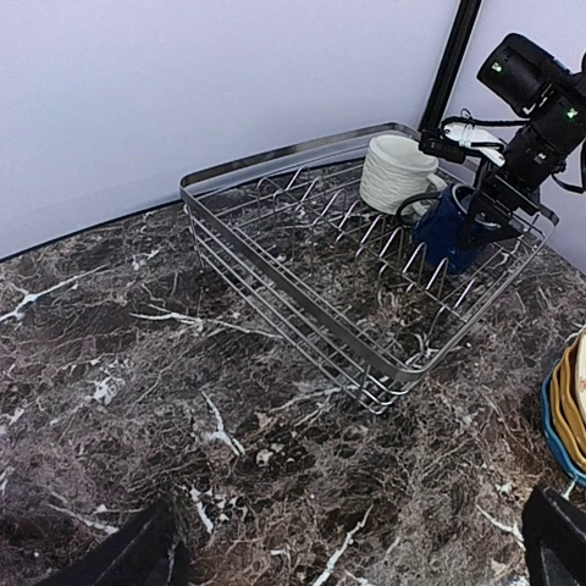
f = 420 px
Operator: Side of the rack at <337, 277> with respect to the end effector: left or right?
Robot: left
Operator: what sideways move puts the gripper in line with the blue plate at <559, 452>? Give it in cm. Round it.
Robot: 21 right
Operator: Going 10 cm along the direction the fingers point: short of the blue plate still? Answer yes or no.
Robot: Yes.
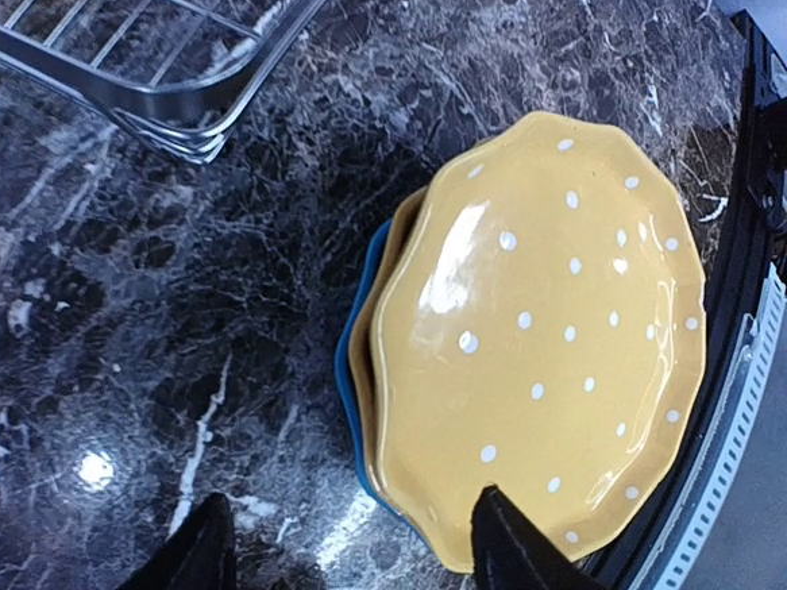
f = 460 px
Operator: Side of the dish rack at <62, 16> with respect to the end effector: left or right?
Robot: left
Operator: Going 10 cm along the direction the fingers point: short of the dish rack at <62, 16> still? Answer yes or no.
Robot: Yes.
